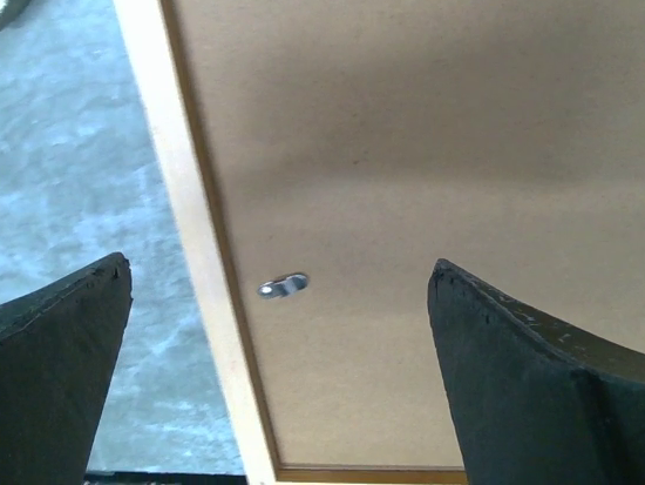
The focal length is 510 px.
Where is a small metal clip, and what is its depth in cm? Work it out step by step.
Location: (283, 287)
Edge pixels: (259, 295), (308, 278)
Span in the image = √((308 - 259)² + (295 - 278)²) = 52 px
Physical span ≈ 2.4 cm
Depth = focal length × physical span / span in the image = 510 × 2.4 / 52 = 23.5 cm
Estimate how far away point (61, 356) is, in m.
0.104
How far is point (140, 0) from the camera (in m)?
0.166
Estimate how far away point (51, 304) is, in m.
0.102
